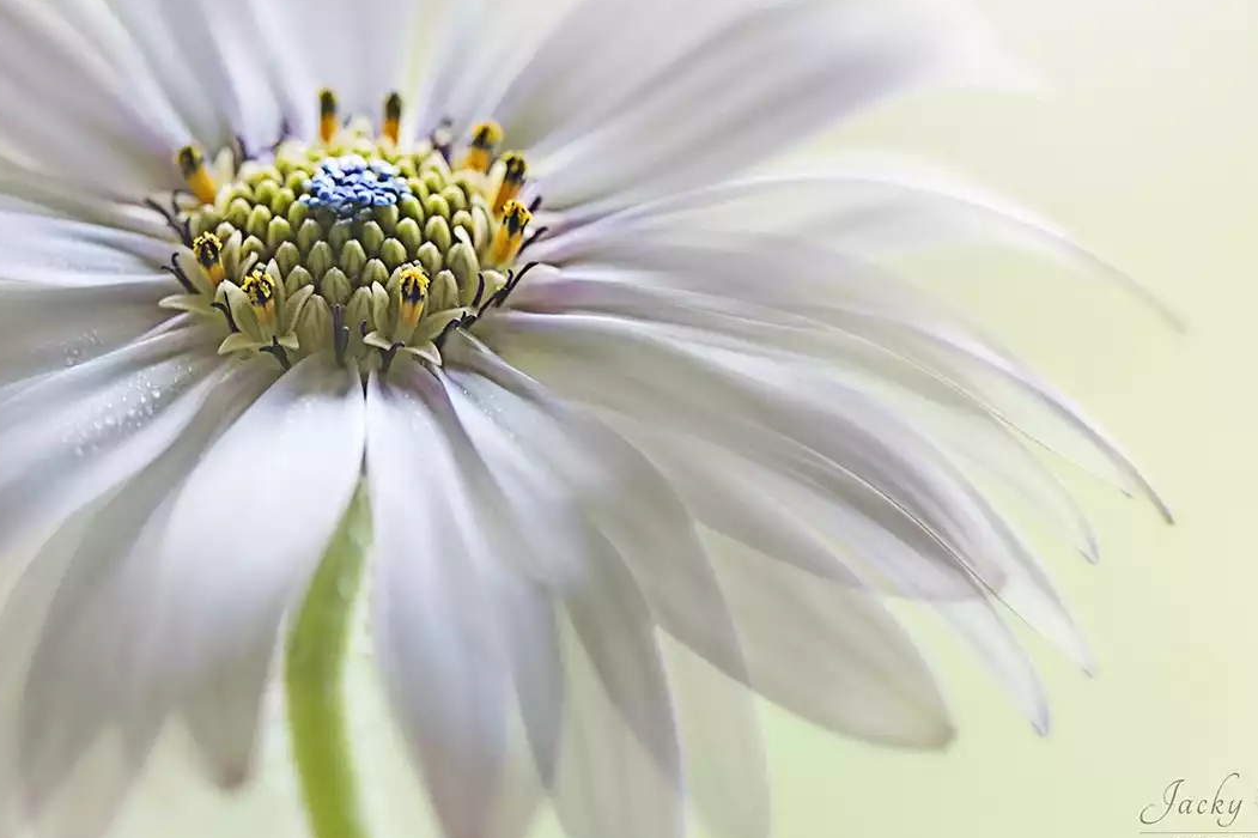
Looking at this photo, what's the depth of the flower disc florets in centimetres? 9.7 cm
How far is pixel x=663, y=572 from where the picture was taken in centimetres? 9.2 cm
From the camera, how far is pixel x=316, y=511 in centimetres? 9.0 cm
What's the z-distance of pixel x=414, y=436 from the camera in centimetres? 9.3 cm
Pixel x=563, y=776 is less than 7 cm from camera, true? True or false? false
